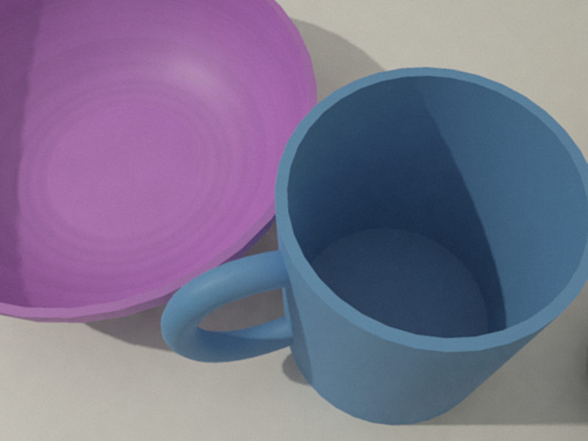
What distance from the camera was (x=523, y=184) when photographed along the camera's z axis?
7.11 inches

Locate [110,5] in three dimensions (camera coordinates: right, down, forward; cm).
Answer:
(-8.0, -9.4, 27.4)

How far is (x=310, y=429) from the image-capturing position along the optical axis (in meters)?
0.218

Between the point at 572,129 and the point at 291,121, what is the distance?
0.126 meters

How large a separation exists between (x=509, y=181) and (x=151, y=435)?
0.146m

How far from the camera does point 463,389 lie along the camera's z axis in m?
0.176

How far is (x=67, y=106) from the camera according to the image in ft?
0.908

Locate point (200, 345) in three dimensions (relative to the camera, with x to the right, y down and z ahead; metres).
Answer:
(-0.028, 0.037, 0.185)

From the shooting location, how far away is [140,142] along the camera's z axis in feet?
0.882

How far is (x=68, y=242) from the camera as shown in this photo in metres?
0.247

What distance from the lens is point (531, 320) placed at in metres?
0.136

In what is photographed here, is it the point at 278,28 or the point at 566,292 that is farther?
the point at 278,28

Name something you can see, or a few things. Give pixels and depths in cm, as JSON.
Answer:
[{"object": "mug", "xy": [407, 245], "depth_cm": 24.5}]

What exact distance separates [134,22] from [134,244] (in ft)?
0.335

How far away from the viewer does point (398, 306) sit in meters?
0.234

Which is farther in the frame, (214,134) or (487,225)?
(214,134)

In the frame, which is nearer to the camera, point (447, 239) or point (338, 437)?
point (338, 437)

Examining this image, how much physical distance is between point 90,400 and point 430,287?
13.1 centimetres
